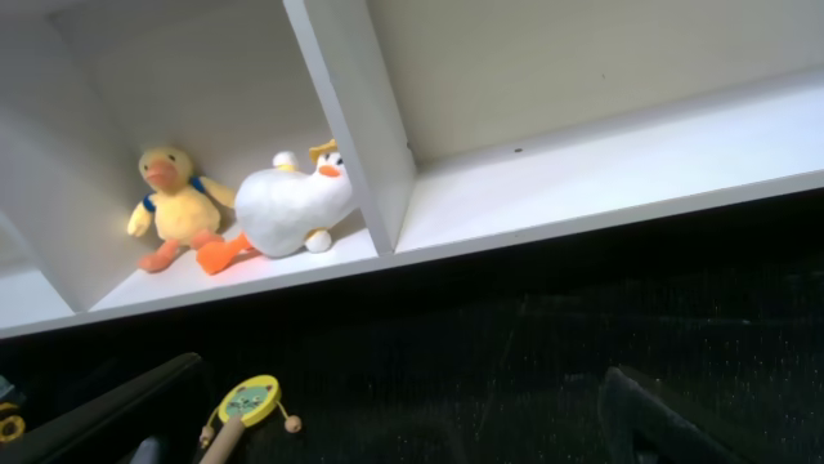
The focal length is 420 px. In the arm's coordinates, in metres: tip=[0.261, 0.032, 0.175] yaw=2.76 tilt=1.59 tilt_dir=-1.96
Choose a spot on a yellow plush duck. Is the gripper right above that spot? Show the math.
Yellow plush duck: pixel (178, 204)
Going straight down, the gripper lands: below the image
Offset right in the image ≈ -0.271 m
Offset up in the image ≈ 0.331 m
Image right, in the arm's axes = (cos(yaw), sin(yaw)) = (cos(2.76), sin(2.76)) = (-0.928, 0.372)
Image up, in the arm's axes = (-sin(yaw), cos(yaw)) = (-0.372, -0.928)
Move = offset right × image right + offset up × image up = -0.271 × (-0.928, 0.372) + 0.331 × (-0.372, -0.928) = (0.128, -0.408) m
New position = tip + move = (0.261, 0.032) + (0.128, -0.408) = (0.389, -0.376) m
Length of the move = √(0.128² + (-0.408)²) = 0.428 m
Lined up (within 0.02 m)? 0.428 ≥ 0.02, so no
